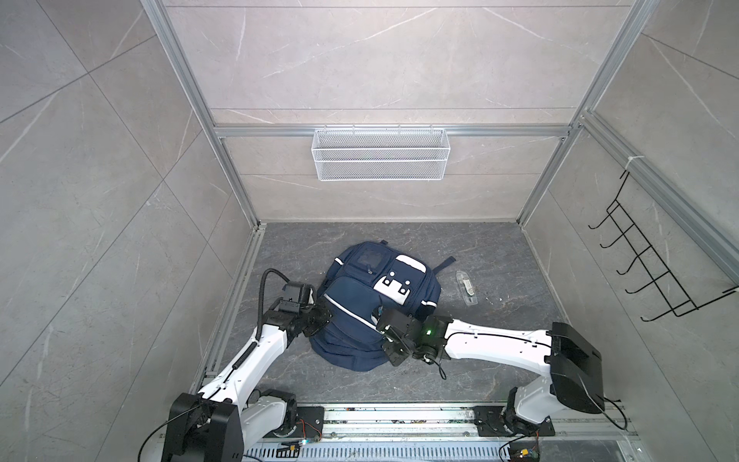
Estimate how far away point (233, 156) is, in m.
1.026
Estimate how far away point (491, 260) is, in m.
1.110
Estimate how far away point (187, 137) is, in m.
0.829
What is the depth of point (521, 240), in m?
1.189
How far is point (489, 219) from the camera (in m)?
1.270
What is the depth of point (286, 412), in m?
0.645
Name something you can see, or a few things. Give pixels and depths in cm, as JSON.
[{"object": "small clear plastic object", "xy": [465, 284], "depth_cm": 101.1}, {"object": "white wire mesh basket", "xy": [344, 158], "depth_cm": 102.3}]
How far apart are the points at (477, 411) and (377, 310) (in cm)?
39.4
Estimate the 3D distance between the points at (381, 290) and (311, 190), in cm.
52.1
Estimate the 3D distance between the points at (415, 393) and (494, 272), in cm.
54.1
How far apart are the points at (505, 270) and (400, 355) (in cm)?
59.8
